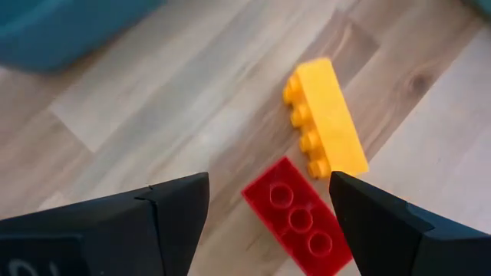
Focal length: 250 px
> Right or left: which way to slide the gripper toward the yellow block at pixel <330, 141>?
right
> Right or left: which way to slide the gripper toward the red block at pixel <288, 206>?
right
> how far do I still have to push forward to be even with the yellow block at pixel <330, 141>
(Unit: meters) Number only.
0.030
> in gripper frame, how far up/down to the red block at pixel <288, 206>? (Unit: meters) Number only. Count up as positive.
-0.026
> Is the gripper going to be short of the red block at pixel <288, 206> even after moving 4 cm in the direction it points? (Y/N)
N
